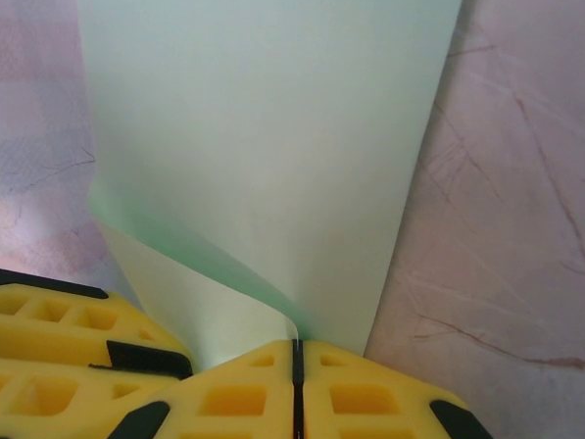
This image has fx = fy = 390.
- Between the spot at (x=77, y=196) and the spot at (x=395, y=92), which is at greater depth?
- The spot at (x=77, y=196)
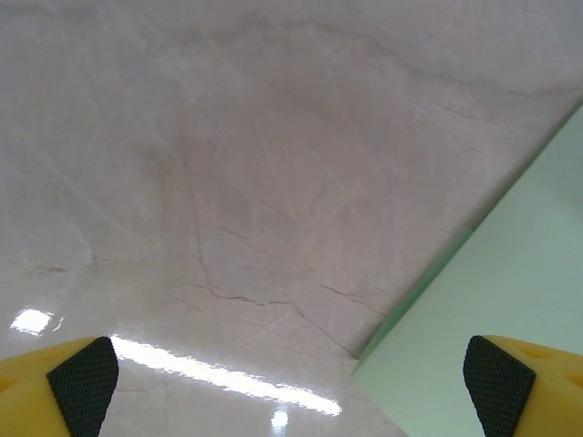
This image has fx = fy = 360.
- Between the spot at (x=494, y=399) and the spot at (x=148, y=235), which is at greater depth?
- The spot at (x=148, y=235)
